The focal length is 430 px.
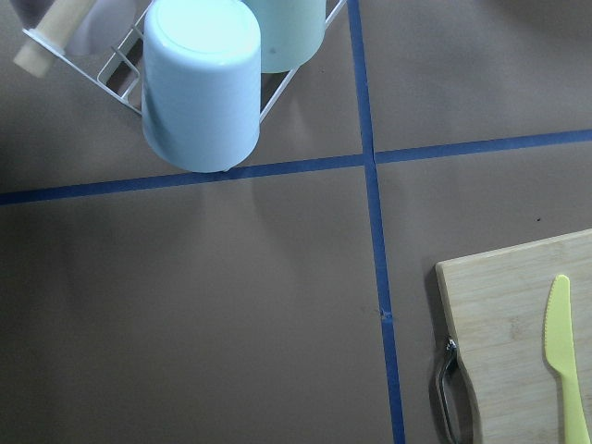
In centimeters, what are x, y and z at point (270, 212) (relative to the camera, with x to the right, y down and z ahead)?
(-2.2, -1.0, 36.6)

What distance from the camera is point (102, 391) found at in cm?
36.4

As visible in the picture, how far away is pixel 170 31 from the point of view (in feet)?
0.677

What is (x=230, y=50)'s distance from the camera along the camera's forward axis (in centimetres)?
21.1

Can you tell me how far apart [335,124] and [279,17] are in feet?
0.435

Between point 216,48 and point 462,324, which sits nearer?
point 216,48

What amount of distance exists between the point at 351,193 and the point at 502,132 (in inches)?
5.43

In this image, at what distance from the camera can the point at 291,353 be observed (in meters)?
0.364

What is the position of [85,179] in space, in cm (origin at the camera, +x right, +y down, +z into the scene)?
(-18.0, -3.8, 36.7)

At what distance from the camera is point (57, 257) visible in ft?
1.200

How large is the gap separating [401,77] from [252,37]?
7.47 inches

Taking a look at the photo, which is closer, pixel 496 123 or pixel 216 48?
pixel 216 48

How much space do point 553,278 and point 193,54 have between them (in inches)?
12.69

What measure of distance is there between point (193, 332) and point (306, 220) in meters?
0.135

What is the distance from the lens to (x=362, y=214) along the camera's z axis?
36.5 cm

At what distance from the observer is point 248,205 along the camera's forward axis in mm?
366

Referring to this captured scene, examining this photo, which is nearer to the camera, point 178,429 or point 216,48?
point 216,48

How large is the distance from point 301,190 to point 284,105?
0.240 feet

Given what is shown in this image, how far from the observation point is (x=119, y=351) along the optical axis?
1.196 feet

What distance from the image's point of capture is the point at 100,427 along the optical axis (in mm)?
364

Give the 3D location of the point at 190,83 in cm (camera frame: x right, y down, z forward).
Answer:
(-5.3, -7.0, 21.5)
